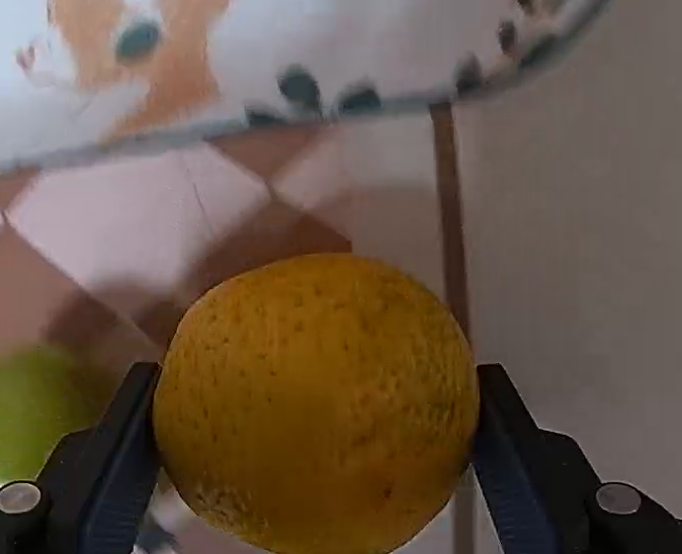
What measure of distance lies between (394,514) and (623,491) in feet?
0.117

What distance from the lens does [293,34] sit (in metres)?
0.128

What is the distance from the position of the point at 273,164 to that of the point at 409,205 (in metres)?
0.033

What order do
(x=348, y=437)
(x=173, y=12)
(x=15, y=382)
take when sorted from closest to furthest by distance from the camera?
1. (x=348, y=437)
2. (x=15, y=382)
3. (x=173, y=12)

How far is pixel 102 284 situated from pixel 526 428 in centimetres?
11.1

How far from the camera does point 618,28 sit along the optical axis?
0.122 m

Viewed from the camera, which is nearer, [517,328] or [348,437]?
[348,437]

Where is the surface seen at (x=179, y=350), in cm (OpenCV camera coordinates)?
(-2.7, 1.3, 10.2)

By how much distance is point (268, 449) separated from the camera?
0.297 feet

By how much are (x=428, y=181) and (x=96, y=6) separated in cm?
9.7

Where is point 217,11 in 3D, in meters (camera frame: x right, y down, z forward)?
(-0.029, -0.062, 0.135)

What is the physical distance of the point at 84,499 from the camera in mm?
77

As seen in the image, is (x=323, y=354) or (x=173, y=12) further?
(x=173, y=12)

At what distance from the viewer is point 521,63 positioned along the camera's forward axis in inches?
3.93

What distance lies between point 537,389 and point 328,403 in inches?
2.35

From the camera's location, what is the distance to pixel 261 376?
93mm

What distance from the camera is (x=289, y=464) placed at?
90 mm

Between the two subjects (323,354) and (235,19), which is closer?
(323,354)

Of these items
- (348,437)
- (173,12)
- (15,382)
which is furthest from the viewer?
(173,12)

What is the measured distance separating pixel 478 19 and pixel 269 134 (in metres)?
0.055

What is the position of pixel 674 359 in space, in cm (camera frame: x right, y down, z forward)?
(7.3, 1.9, 12.3)

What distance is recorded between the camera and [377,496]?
0.303ft

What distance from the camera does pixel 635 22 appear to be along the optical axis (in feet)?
0.395
